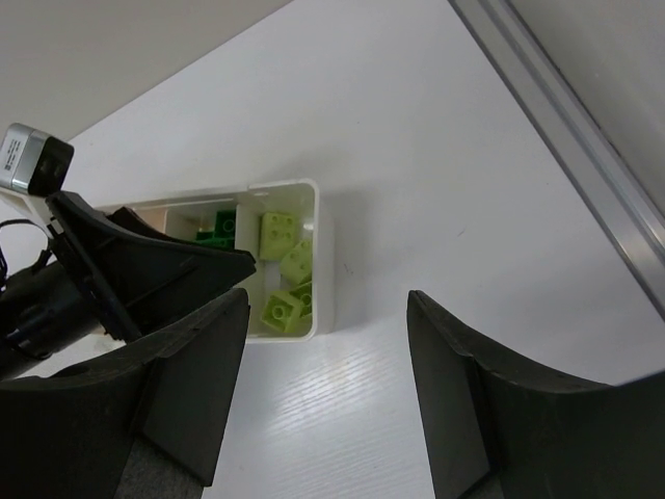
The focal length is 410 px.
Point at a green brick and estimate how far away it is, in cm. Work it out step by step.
Location: (296, 264)
Endpoints: (296, 246), (296, 283)
Span in pixels = 283 - 246 = 37 px
True span ≈ 3.8 cm
Depth = focal length · true span / span in pixels = 410 · 3.8 / 37 = 42.1 cm
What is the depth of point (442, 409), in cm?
9.7
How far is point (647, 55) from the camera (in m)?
0.315
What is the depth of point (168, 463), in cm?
8.4
